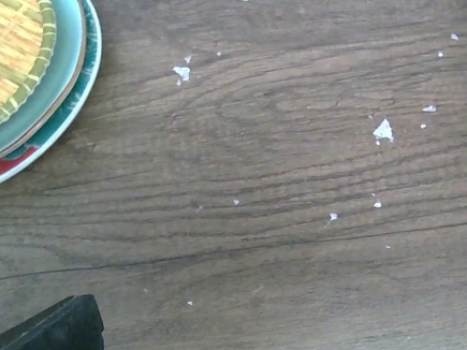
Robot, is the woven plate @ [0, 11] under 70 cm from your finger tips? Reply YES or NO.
YES
